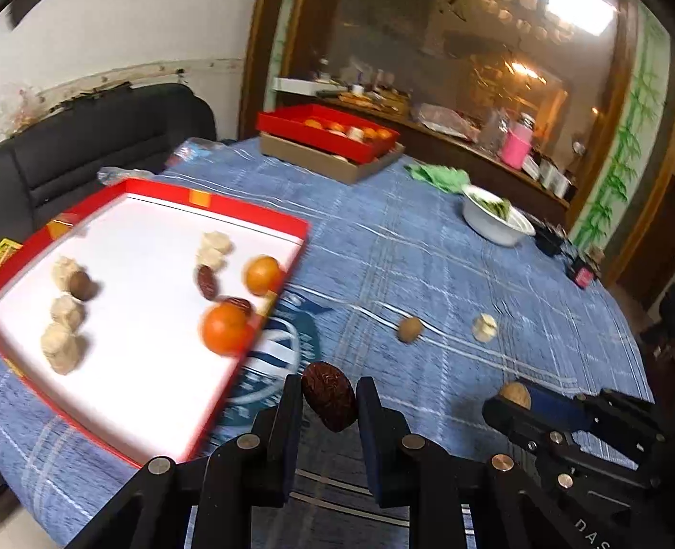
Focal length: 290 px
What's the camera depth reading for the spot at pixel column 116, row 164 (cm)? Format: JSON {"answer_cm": 82.9}
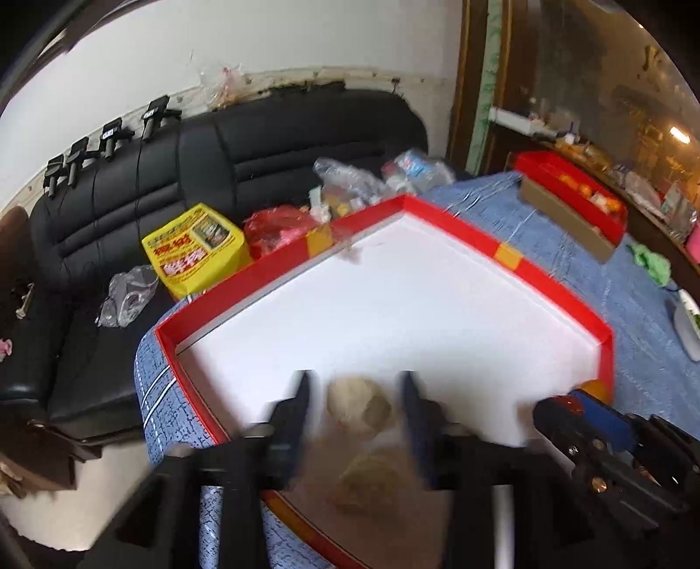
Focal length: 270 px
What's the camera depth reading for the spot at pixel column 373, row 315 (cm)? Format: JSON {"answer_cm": 18.6}
